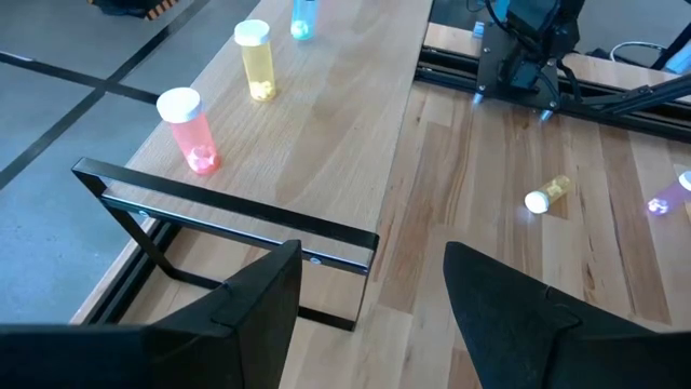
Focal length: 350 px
<question>Is the tool tip left of the yellow bottle at <541, 198>? (yes/no)</question>
<answer>Yes</answer>
<question>How far does the hand need to go straight ahead to be even with the yellow bottle at <541, 198> in mm? Leave out the unit.</question>
<answer>304</answer>
